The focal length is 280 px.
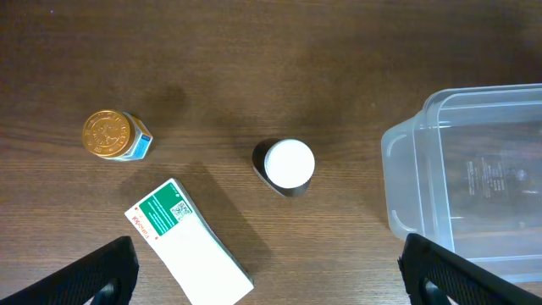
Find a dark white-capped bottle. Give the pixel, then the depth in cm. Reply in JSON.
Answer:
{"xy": [288, 165], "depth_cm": 16.4}

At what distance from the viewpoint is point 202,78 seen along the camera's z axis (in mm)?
284

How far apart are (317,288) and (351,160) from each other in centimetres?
13.0

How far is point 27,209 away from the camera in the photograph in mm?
259

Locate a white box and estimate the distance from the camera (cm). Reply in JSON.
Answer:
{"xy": [190, 246], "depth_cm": 23.5}

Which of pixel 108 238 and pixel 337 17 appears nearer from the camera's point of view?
pixel 108 238

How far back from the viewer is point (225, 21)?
29.3cm

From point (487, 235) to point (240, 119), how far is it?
28.1 cm

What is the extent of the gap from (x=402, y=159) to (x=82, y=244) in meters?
0.327

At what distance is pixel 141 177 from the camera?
26.9 cm

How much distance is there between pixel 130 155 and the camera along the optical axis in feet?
0.785

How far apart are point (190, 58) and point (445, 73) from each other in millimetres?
276

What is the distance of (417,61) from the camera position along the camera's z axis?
0.299 m

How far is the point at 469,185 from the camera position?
286 millimetres

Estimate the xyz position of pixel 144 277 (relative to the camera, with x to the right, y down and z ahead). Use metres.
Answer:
(-0.121, 0.118, 0.258)

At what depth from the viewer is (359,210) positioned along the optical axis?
27.7cm

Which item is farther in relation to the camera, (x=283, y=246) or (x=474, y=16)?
(x=474, y=16)

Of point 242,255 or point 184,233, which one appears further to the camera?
point 242,255

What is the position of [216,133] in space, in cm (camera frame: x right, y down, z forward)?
(-5.6, -2.0, 27.8)

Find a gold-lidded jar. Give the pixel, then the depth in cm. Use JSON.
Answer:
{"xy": [111, 134], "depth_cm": 22.1}
